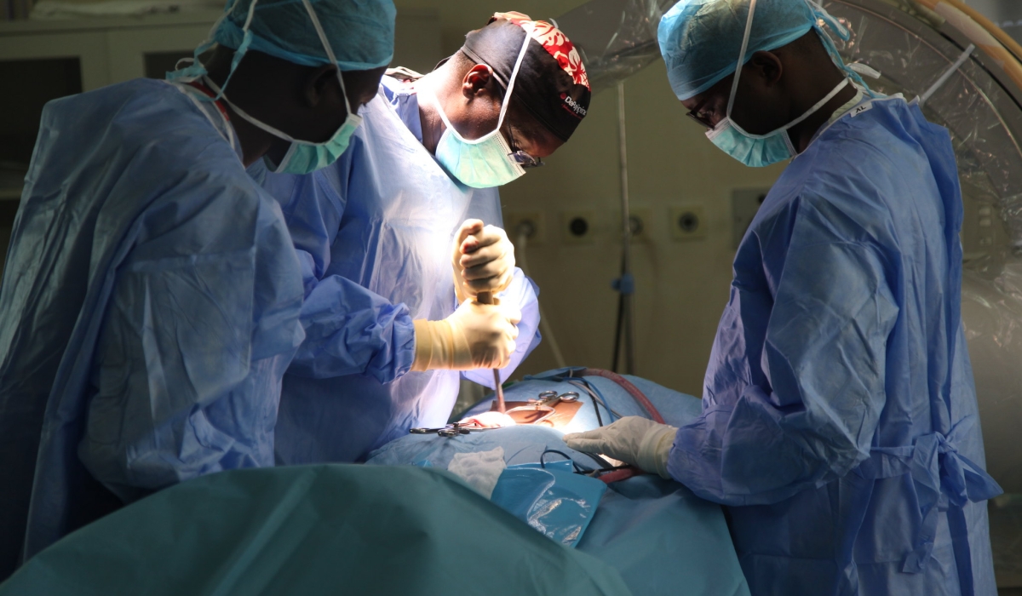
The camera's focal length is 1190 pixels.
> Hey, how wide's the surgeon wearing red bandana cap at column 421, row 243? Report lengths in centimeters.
56.6 cm
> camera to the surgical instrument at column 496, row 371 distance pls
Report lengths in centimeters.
231.2 cm
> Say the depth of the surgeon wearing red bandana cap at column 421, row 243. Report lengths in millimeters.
2199 mm
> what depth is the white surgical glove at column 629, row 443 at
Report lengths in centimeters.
193.4 cm
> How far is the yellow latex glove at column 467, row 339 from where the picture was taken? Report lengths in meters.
2.179 m
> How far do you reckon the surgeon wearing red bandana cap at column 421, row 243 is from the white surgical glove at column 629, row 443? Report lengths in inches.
22.1 in
